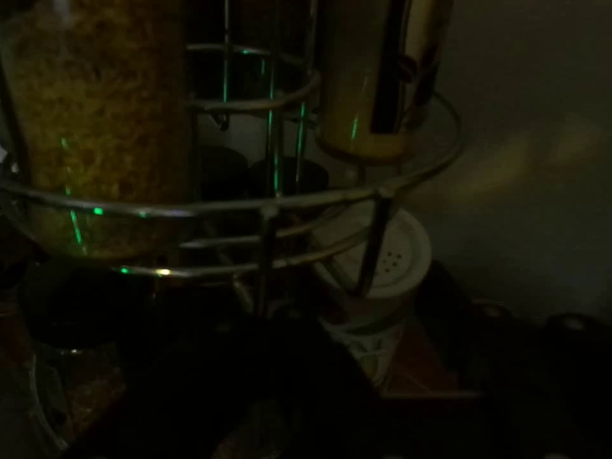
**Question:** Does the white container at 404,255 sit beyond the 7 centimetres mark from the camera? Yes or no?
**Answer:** Yes

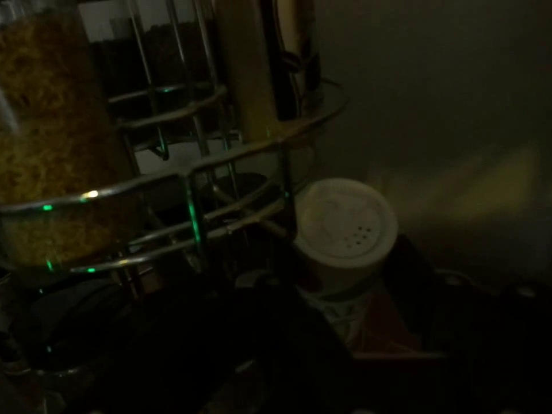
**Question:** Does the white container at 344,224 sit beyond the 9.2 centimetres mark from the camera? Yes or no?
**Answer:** Yes

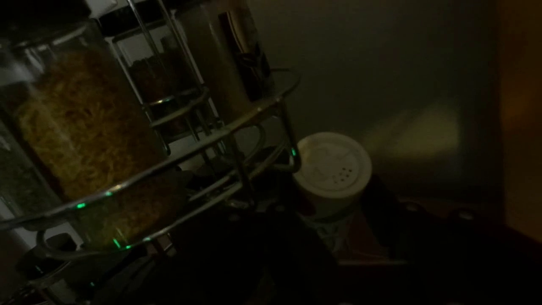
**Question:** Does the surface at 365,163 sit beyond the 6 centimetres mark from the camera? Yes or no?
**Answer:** Yes

